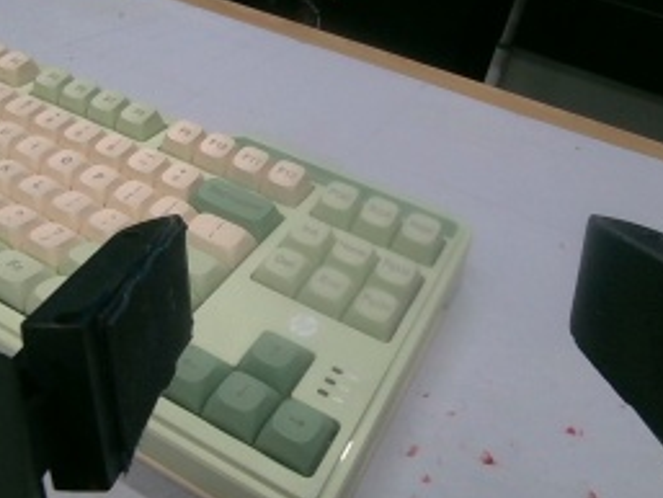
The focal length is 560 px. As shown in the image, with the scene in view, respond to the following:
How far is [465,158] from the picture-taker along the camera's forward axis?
0.37m

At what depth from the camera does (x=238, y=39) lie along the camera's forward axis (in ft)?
1.56

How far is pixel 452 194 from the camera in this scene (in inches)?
13.21

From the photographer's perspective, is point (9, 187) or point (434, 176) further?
point (434, 176)

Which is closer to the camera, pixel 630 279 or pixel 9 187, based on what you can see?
pixel 630 279

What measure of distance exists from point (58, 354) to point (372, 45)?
196.4 cm

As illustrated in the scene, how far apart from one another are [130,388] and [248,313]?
0.13 meters

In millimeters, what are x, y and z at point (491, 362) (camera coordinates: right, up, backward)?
(67, -48, -235)

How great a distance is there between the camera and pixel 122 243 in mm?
86

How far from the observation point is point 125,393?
0.233 feet

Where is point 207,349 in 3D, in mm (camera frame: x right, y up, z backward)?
(-41, -34, -189)

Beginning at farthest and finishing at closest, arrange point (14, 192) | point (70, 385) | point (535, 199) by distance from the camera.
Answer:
point (535, 199), point (14, 192), point (70, 385)

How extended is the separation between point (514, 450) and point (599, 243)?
5.40 inches

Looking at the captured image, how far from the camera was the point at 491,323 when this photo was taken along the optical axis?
0.834 feet

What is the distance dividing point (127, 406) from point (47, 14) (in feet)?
1.58

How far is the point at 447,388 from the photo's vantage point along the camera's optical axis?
221mm

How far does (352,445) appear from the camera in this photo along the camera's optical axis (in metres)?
0.17

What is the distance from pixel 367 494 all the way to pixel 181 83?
310mm

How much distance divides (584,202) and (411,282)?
7.71 inches

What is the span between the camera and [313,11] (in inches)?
75.93

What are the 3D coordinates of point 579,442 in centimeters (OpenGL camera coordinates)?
(9.3, -7.3, -21.1)

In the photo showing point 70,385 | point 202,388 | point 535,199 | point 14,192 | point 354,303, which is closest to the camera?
point 70,385

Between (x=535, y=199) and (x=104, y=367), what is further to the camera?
(x=535, y=199)
